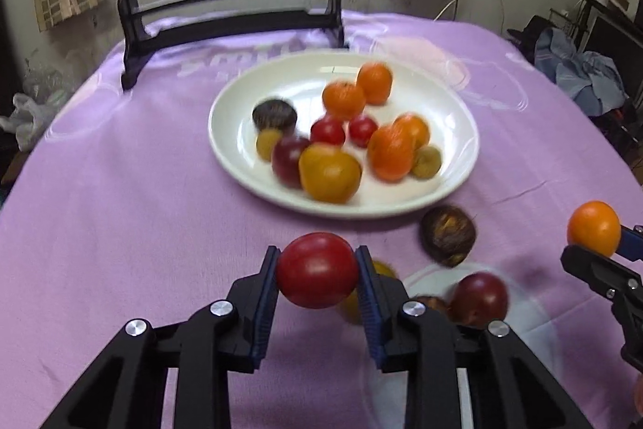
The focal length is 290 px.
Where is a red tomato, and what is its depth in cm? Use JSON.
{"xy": [316, 273], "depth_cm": 10.1}
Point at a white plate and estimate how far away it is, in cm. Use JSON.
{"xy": [298, 79], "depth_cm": 33.0}
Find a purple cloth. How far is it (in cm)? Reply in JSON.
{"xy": [123, 219], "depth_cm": 20.2}
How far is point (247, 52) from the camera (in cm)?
40.2
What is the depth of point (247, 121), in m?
0.279
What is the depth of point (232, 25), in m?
0.397
